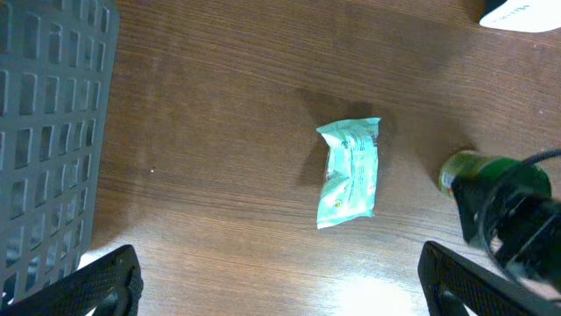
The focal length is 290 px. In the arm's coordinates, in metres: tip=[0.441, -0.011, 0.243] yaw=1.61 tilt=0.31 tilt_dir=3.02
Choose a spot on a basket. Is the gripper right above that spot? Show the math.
Basket: at (53, 132)
Going straight down, the gripper lands at: (270, 155)
Error right in the picture ≈ -0.180 m
Error up in the picture ≈ 0.033 m
Picture right, in the arm's axes = (cos(yaw), sin(yaw)) = (cos(1.61), sin(1.61)) = (-0.039, 0.999)
Picture up, in the arm's axes = (-sin(yaw), cos(yaw)) = (-0.999, -0.039)
Move = error right * picture right + error up * picture up = -0.180 * (-0.039, 0.999) + 0.033 * (-0.999, -0.039) = (-0.026, -0.181) m
Goal = tip + move = (0.441, -0.011) + (-0.026, -0.181) = (0.415, -0.192) m
Length of the move = sqrt((-0.026)^2 + (-0.181)^2) = 0.183 m
Lined up (within 0.02 m)? 0.183 >= 0.02, so no
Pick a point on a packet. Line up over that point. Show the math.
Packet: at (348, 171)
Going straight down, the gripper lands at: (270, 155)
Error right in the picture ≈ 0.083 m
Error up in the picture ≈ -0.011 m
Picture right, in the arm's axes = (cos(yaw), sin(yaw)) = (cos(1.61), sin(1.61)) = (-0.039, 0.999)
Picture up, in the arm's axes = (-sin(yaw), cos(yaw)) = (-0.999, -0.039)
Move = error right * picture right + error up * picture up = 0.083 * (-0.039, 0.999) + (-0.011) * (-0.999, -0.039) = (0.008, 0.083) m
Goal = tip + move = (0.441, -0.011) + (0.008, 0.083) = (0.449, 0.072) m
Length of the move = sqrt(0.008^2 + 0.083^2) = 0.083 m
Lined up before the move (within 0.02 m)? 0.083 >= 0.02, so no
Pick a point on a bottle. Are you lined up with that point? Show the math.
Bottle: at (474, 171)
Going straight down, the gripper lands at: (270, 155)
Error right in the picture ≈ 0.206 m
Error up in the picture ≈ -0.006 m
Picture right, in the arm's axes = (cos(yaw), sin(yaw)) = (cos(1.61), sin(1.61)) = (-0.039, 0.999)
Picture up, in the arm's axes = (-sin(yaw), cos(yaw)) = (-0.999, -0.039)
Move = error right * picture right + error up * picture up = 0.206 * (-0.039, 0.999) + (-0.006) * (-0.999, -0.039) = (-0.002, 0.206) m
Goal = tip + move = (0.441, -0.011) + (-0.002, 0.206) = (0.439, 0.195) m
Length of the move = sqrt((-0.002)^2 + 0.206^2) = 0.206 m
Lined up (within 0.02 m)? 0.206 >= 0.02, so no
